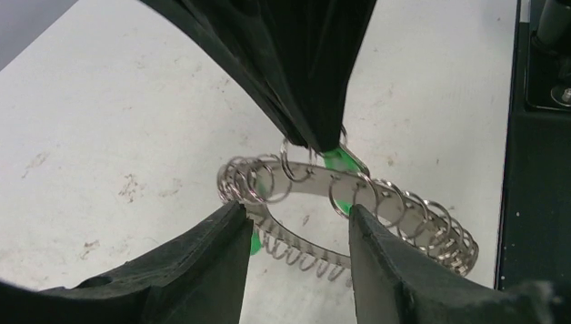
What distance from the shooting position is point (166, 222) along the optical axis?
1.248 feet

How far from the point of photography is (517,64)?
0.41 meters

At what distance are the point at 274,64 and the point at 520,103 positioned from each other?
1.140 feet

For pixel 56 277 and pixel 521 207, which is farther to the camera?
pixel 56 277

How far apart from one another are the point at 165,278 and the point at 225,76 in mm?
440

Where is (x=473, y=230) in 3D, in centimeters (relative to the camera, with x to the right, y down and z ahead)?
(15.3, 5.6, 30.9)

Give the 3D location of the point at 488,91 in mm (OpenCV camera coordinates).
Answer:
(211, -73, 395)

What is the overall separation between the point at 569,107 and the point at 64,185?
52.2cm

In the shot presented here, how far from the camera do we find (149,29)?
606 millimetres

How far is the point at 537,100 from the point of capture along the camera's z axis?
0.36m

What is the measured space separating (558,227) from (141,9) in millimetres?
642

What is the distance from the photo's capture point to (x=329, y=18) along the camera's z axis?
0.13 metres

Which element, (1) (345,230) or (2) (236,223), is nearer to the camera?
(2) (236,223)

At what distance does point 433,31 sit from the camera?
46.9cm

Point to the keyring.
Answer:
[399,215]

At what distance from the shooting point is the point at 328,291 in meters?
0.31

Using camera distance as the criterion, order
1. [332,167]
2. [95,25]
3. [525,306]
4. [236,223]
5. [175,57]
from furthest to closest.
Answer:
1. [95,25]
2. [175,57]
3. [332,167]
4. [236,223]
5. [525,306]

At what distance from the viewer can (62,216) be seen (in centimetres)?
41.4
